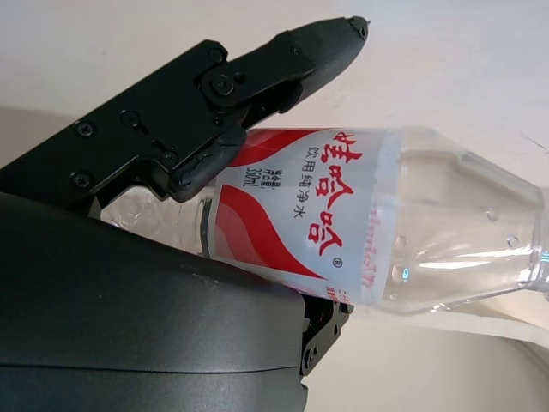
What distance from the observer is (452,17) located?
0.227 meters

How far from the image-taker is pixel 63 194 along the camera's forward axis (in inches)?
2.61
